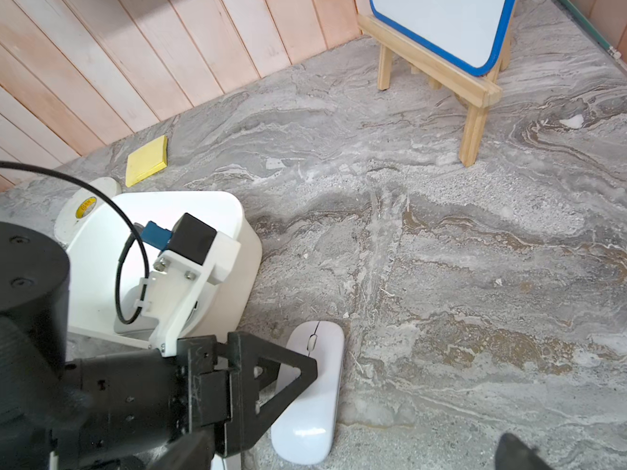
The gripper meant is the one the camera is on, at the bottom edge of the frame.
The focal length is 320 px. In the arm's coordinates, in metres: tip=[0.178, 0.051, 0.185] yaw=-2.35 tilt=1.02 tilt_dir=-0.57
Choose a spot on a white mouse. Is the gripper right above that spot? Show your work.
White mouse: pixel (302, 431)
Where the gripper would land: (427, 459)
Gap right in the image ≈ -0.104 m
Gap up in the image ≈ 0.020 m
Image right, in the arm's axes = (cos(yaw), sin(yaw)) = (cos(-2.35), sin(-2.35)) = (-0.703, -0.711)
Image up, in the arm's axes = (-sin(yaw), cos(yaw)) = (0.711, -0.703)
Move = gap right · image right + gap up · image up = -0.104 · (-0.703, -0.711) + 0.020 · (0.711, -0.703) = (0.087, 0.060) m
Target = tip + move = (0.178, 0.051) + (0.087, 0.060) = (0.265, 0.111) m
Length of the move = √(0.087² + 0.060²) = 0.106 m
Lined up (within 0.02 m)? 0.106 ≥ 0.02, so no
